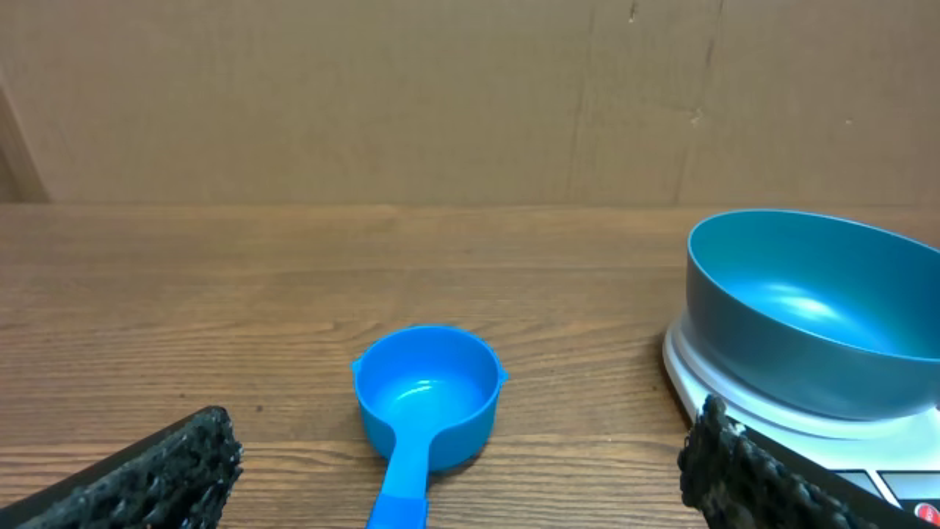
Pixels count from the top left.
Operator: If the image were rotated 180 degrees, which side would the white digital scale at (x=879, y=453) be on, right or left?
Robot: left
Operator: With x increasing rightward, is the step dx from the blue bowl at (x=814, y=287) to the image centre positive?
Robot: no
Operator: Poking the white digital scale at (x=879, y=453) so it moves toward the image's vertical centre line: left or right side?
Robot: right
